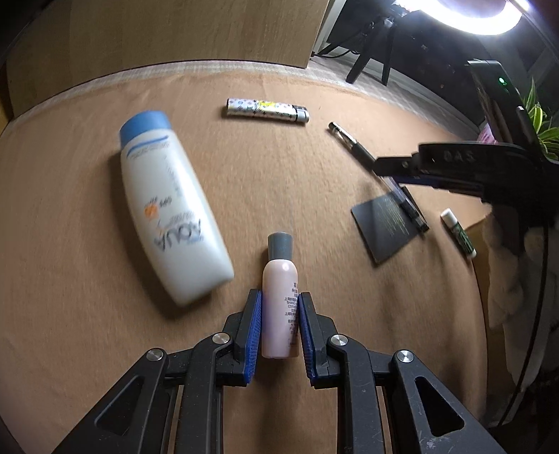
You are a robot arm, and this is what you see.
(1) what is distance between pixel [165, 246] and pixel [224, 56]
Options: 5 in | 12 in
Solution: 12 in
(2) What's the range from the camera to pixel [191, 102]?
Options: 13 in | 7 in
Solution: 7 in
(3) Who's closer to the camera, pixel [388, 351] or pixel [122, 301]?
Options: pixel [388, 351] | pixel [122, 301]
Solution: pixel [122, 301]
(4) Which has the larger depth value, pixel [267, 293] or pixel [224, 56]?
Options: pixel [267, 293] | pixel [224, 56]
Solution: pixel [224, 56]
